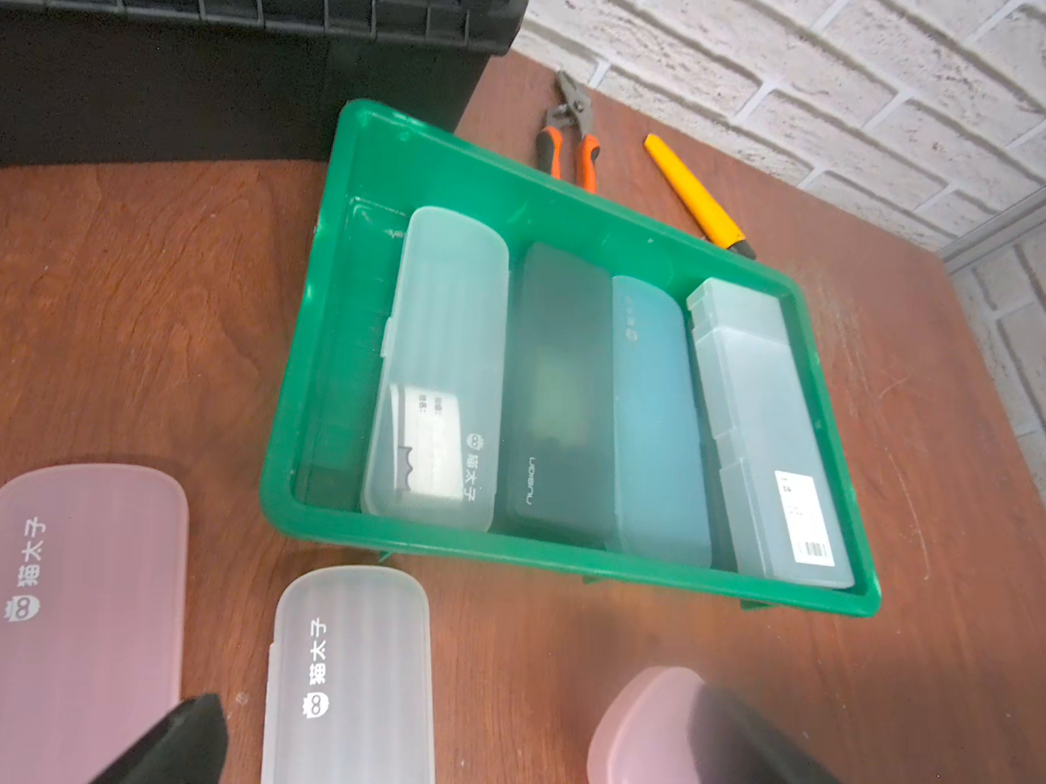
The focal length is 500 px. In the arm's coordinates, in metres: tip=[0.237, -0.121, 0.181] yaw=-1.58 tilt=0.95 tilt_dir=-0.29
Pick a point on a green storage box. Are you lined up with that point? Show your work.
Green storage box: pixel (401, 165)
Spot straight below the gripper: (335, 688)
Gap right in the image ≈ 0.007 m
Gap up in the image ≈ 0.287 m
Image right, in the arm's axes = (cos(yaw), sin(yaw)) = (cos(-1.58), sin(-1.58)) = (-0.009, -1.000)
Image up, in the arm's axes = (-sin(yaw), cos(yaw)) = (1.000, -0.009)
Move = gap right × image right + gap up × image up = 0.007 × (-0.009, -1.000) + 0.287 × (1.000, -0.009) = (0.287, -0.010) m
New position = tip + move = (0.237, -0.121) + (0.287, -0.010) = (0.524, -0.131) m
Length of the move = √(0.287² + (-0.010)²) = 0.287 m
Lined up (within 0.02 m)? 0.287 ≥ 0.02, so no
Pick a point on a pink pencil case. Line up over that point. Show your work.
Pink pencil case: pixel (70, 634)
Spot straight below the gripper: (335, 688)
Gap right in the image ≈ -0.106 m
Gap up in the image ≈ 0.019 m
Image right, in the arm's axes = (cos(yaw), sin(yaw)) = (cos(-1.58), sin(-1.58)) = (-0.009, -1.000)
Image up, in the arm's axes = (-sin(yaw), cos(yaw)) = (1.000, -0.009)
Move = gap right × image right + gap up × image up = -0.106 × (-0.009, -1.000) + 0.019 × (1.000, -0.009) = (0.020, 0.106) m
New position = tip + move = (0.237, -0.121) + (0.020, 0.106) = (0.257, -0.015) m
Length of the move = √(0.020² + 0.106²) = 0.108 m
Lined up before the move (within 0.02 m)? 0.108 ≥ 0.02, so no
